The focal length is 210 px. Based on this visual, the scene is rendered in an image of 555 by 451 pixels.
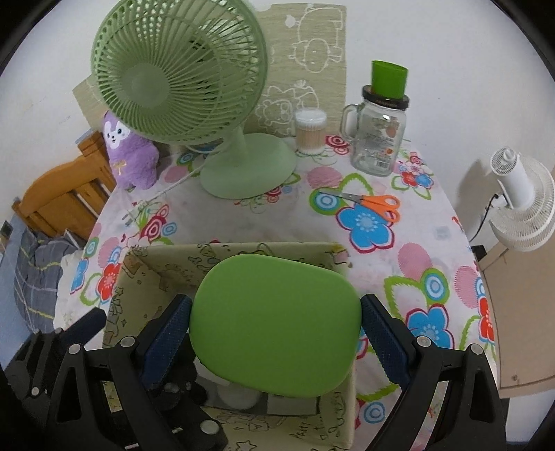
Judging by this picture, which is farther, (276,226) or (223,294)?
(276,226)

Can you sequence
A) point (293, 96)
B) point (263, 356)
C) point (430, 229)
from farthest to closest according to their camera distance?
point (293, 96), point (430, 229), point (263, 356)

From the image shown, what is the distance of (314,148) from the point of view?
1.164 feet

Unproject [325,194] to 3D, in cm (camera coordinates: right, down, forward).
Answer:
(7.4, -6.4, 30.8)

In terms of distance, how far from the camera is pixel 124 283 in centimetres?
15.6

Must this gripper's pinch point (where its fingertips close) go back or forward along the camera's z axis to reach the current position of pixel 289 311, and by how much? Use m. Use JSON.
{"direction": "back", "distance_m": 0.028}

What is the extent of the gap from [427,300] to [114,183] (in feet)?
2.289

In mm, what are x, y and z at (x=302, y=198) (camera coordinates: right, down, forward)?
(39, -57, 308)

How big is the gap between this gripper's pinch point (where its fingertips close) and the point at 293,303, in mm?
27

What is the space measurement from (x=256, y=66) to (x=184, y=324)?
20.1 cm

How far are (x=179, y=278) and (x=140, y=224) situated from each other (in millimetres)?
199

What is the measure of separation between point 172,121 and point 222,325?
199 mm

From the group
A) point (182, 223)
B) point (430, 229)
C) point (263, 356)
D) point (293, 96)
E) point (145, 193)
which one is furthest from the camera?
point (145, 193)

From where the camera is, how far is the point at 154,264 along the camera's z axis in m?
0.182

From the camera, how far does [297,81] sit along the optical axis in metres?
0.314

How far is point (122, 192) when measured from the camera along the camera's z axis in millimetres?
391

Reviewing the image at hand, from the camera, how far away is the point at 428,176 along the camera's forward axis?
311mm

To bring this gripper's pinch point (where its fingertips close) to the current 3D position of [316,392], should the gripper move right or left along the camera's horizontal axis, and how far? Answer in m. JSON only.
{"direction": "right", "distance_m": 0.019}

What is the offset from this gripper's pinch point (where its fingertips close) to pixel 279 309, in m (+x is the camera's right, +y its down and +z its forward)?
(0.001, -0.001, -0.027)

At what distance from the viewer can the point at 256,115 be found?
37.7cm

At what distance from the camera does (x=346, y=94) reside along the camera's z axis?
0.330m

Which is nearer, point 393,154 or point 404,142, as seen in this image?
point 393,154

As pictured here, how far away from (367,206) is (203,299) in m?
0.260

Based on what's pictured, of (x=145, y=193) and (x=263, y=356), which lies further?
(x=145, y=193)

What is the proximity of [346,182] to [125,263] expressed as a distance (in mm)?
315

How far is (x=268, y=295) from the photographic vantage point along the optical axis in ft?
0.345

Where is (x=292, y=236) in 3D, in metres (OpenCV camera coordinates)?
(0.021, -0.001, 0.274)
